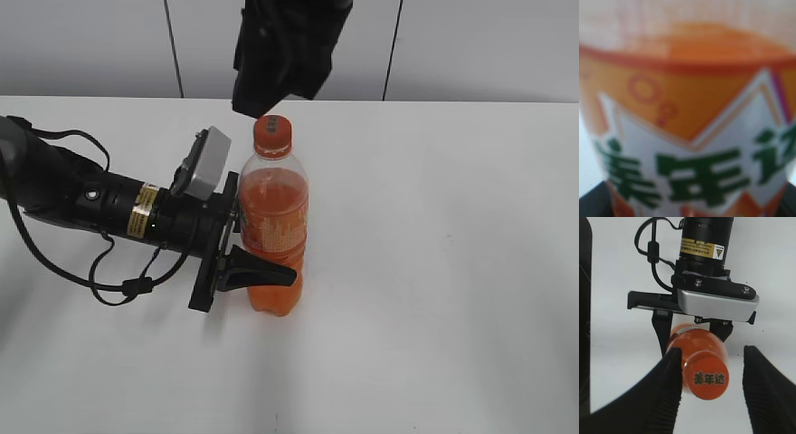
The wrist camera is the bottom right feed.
> Need to align with the cap at (705, 380): what's my horizontal and vertical correction?
0.6 cm left and 3.3 cm down
> how far do I still have to push forward to be even with the cap at (705, 380)
2.7 cm
